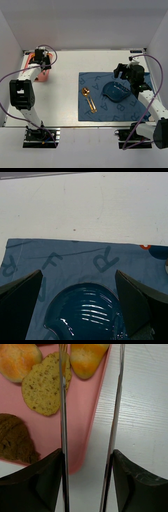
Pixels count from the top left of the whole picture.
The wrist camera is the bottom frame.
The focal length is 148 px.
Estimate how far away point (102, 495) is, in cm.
26.1
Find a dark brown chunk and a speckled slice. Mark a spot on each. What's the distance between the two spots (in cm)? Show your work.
Dark brown chunk: at (5, 436), depth ~ 20.6 cm
Speckled slice: at (45, 385), depth ~ 21.5 cm
Offset in the image plane ~ 9.1 cm
Depth offset = 21.5 - 20.6 = 0.9 cm
Straight-line distance = sqrt(offset in the image plane**2 + depth offset**2) = sqrt(9.1**2 + 0.9**2) = 9.1 cm
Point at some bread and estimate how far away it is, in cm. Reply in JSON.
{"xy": [87, 357], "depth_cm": 21.1}
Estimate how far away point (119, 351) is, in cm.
24.0
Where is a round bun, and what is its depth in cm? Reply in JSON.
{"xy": [17, 359], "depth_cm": 20.3}
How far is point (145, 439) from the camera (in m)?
0.252
